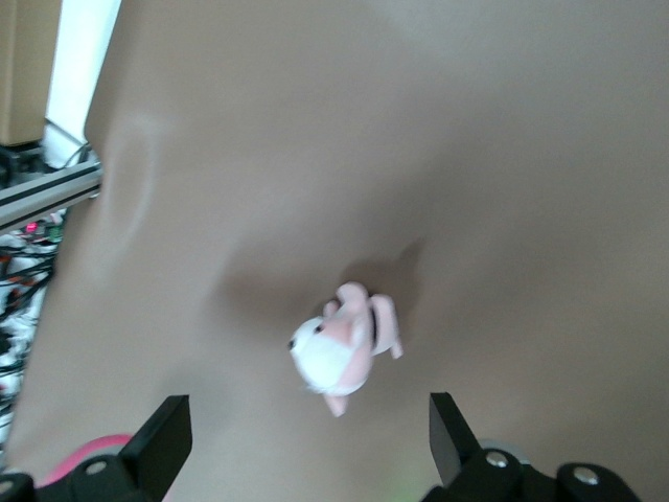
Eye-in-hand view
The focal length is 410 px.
Input: How far away from the viewer does the puppy at pixel column 341, row 350 sit?
Output: about 21.0 inches
Input: how far away is pixel column 486, row 170 from the camera in this shot
Output: about 20.6 inches
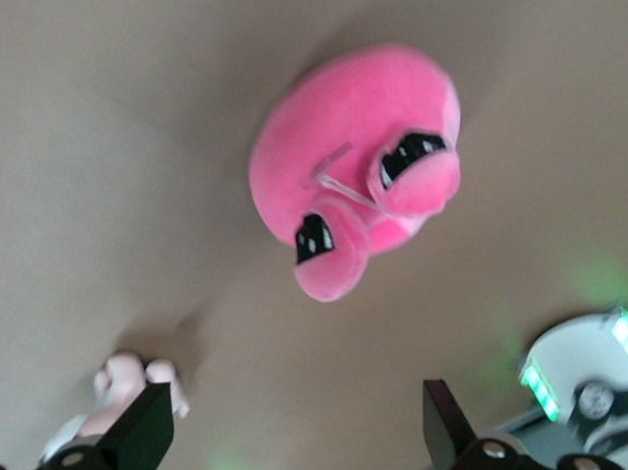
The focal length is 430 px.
Input: How far away from the viewer does the pink toy at pixel column 351, row 154 sit?
Output: about 11.1 inches
Input: how far away is pixel column 408, row 245 from the camera in this shot
Output: about 20.1 inches
